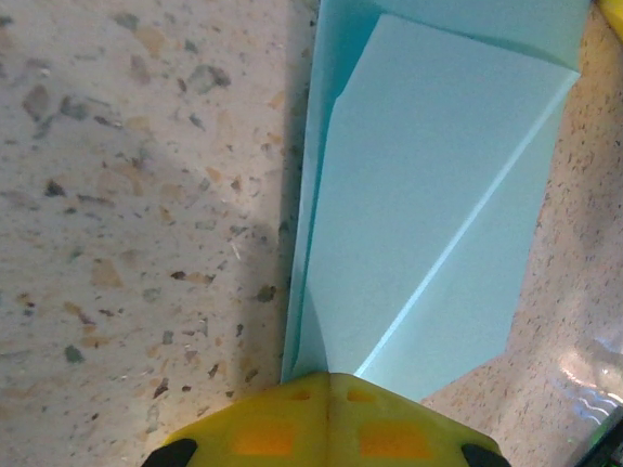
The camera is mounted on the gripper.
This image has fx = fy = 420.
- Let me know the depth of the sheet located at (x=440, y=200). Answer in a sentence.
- Measured from the camera, the sheet located at (x=440, y=200) is 9.9 cm away.
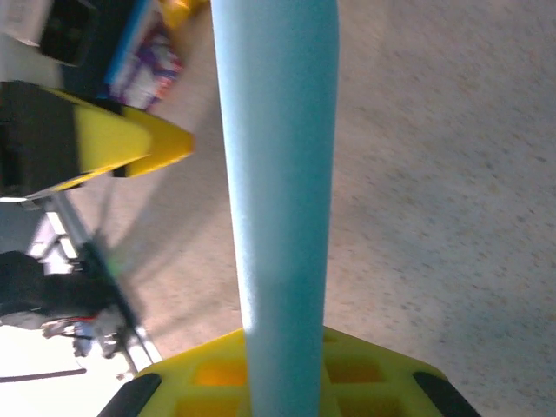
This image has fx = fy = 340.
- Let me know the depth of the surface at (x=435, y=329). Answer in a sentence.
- Measured from the camera, the surface at (x=435, y=329) is 23.0 cm away.
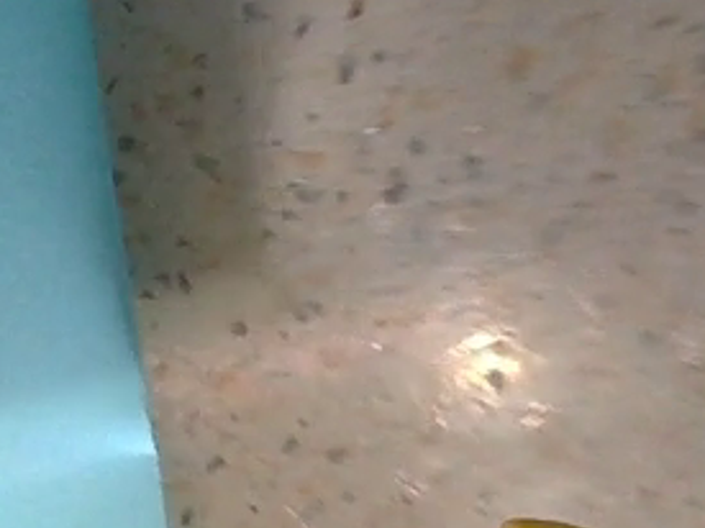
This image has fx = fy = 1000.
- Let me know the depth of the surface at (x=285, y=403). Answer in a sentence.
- Measured from the camera, the surface at (x=285, y=403) is 12.9 cm away.
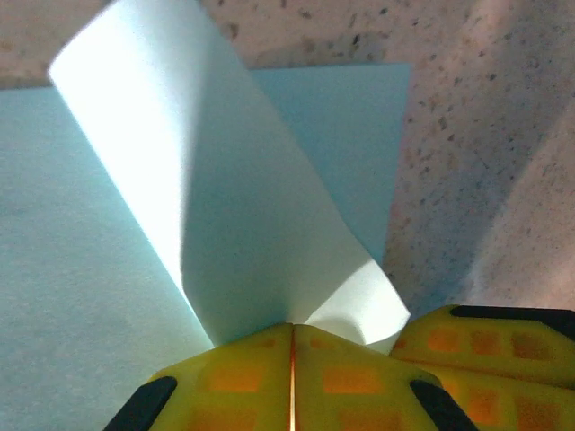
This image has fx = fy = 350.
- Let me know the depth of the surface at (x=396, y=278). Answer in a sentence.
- Measured from the camera, the surface at (x=396, y=278) is 12.1 cm away.
